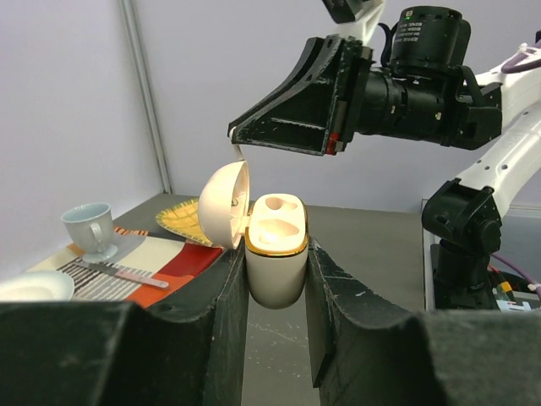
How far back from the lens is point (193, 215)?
77.5cm

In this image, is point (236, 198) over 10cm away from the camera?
yes

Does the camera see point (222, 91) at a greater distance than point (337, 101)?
yes

